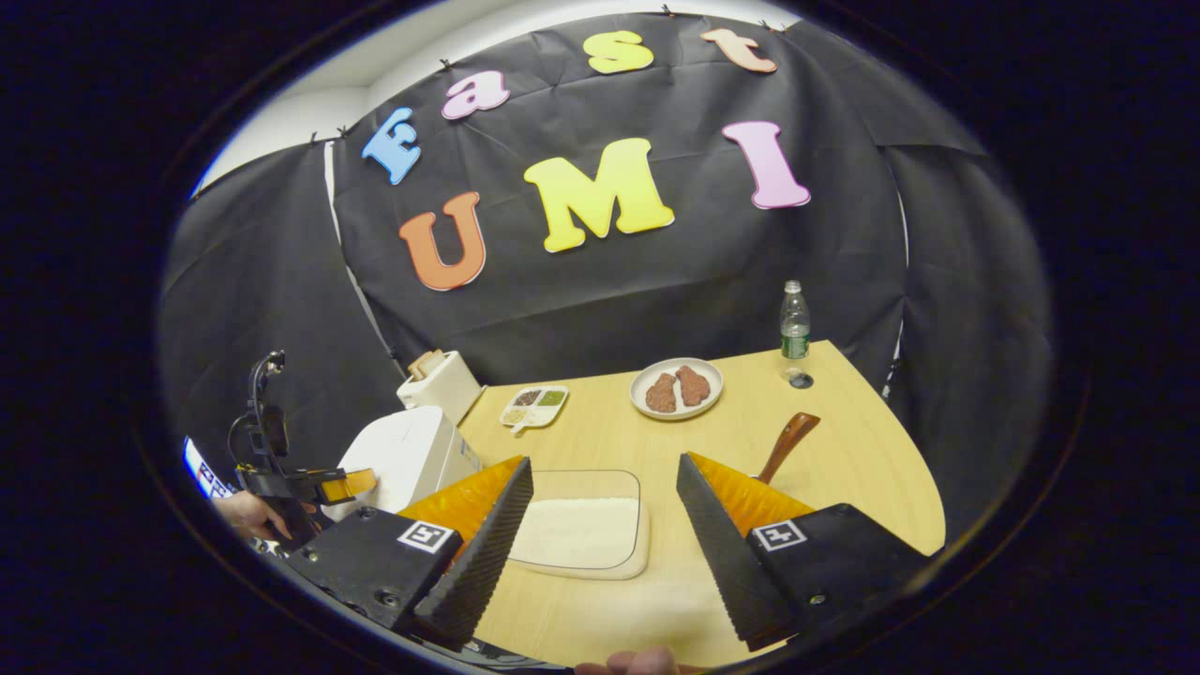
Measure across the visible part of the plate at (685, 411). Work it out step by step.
Real span ≈ 20.5 cm
Opposite edges: (630, 388), (722, 388)
Span in the image = 722 - 630 = 92 px
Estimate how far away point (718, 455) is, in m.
0.439
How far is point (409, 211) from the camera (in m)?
0.711
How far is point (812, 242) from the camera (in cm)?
63.3
